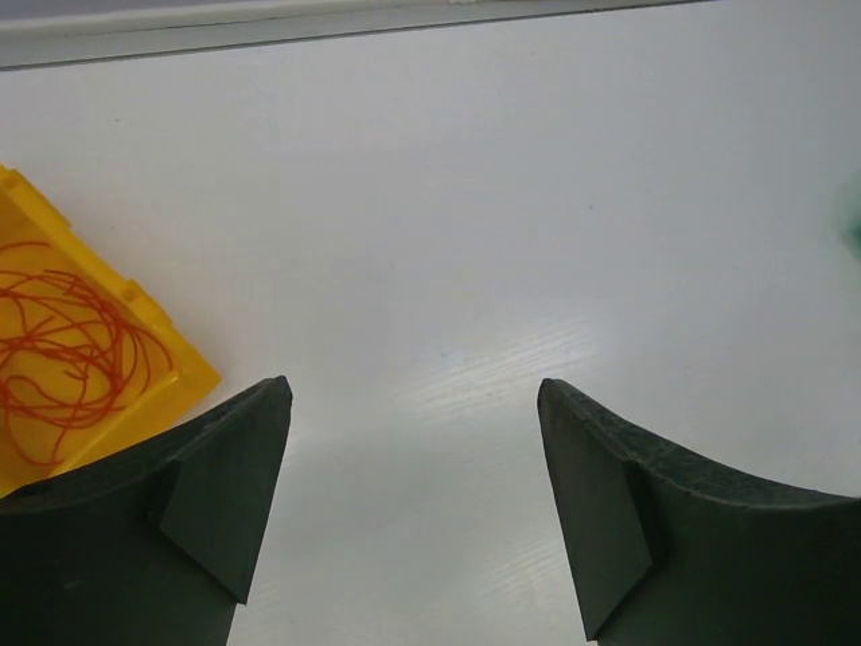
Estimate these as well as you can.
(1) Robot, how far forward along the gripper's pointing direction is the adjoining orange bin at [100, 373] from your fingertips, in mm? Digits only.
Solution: 106
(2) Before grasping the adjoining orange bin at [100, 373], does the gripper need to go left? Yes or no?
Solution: yes
